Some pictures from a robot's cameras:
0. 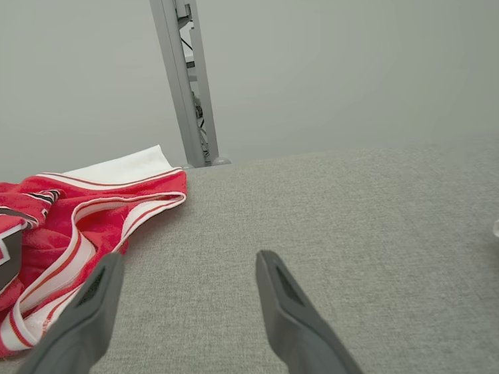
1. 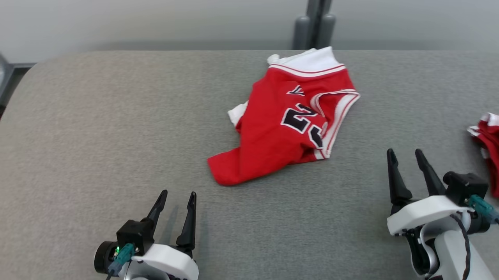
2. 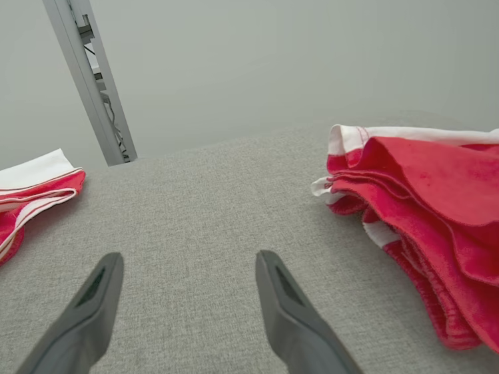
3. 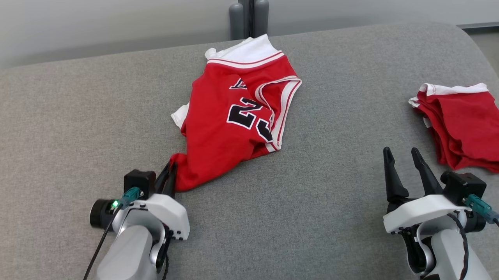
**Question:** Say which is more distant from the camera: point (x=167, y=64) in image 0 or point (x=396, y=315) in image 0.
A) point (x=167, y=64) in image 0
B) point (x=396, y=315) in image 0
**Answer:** A

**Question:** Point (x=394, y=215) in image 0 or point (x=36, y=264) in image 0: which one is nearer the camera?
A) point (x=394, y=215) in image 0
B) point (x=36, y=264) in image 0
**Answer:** B

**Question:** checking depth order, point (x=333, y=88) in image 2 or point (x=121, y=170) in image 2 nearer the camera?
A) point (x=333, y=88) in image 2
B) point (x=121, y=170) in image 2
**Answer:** B

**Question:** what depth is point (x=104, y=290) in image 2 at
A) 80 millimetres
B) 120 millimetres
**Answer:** A

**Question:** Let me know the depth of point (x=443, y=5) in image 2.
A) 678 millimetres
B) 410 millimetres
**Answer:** A

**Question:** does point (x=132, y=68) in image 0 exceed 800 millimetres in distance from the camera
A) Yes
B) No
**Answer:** B

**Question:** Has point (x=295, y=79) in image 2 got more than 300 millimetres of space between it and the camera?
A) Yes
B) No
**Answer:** A

